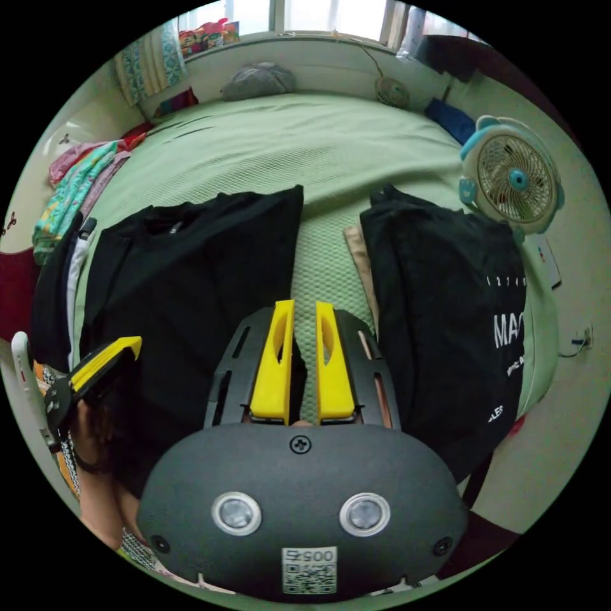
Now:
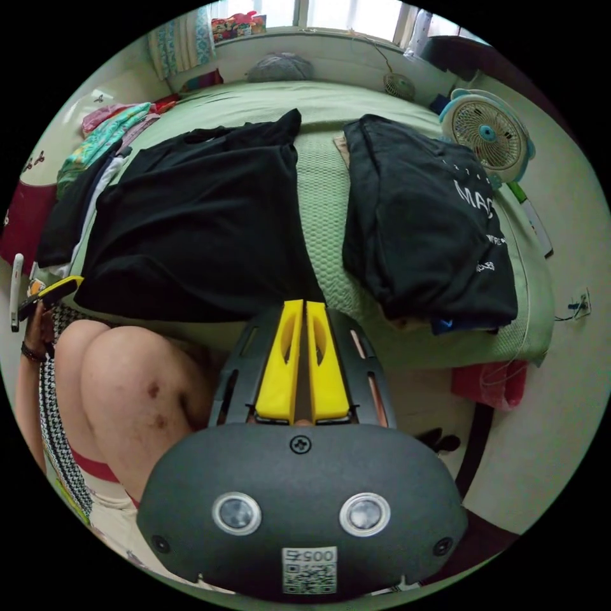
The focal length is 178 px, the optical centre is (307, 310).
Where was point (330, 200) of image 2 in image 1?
hidden
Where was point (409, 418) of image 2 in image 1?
hidden
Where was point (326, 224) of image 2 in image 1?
hidden
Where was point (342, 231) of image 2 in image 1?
hidden
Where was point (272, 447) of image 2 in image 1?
on the gripper
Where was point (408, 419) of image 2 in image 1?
hidden
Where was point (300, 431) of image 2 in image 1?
on the gripper
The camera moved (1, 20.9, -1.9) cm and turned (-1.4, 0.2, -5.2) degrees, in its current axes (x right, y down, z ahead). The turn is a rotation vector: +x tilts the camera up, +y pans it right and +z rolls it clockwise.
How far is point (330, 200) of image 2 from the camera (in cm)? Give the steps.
Same point in image 1: hidden, so can't triangulate
Depth ~ 20.2 cm
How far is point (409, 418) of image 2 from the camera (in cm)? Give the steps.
Same point in image 1: hidden, so can't triangulate
Depth ~ 58.8 cm
